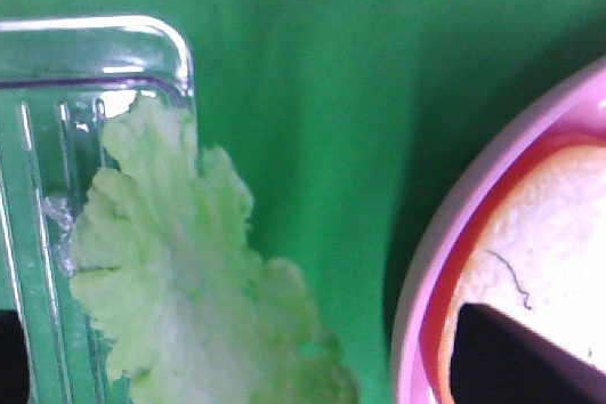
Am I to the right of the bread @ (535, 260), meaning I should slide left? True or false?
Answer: False
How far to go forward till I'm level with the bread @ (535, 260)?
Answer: About 1.7 in
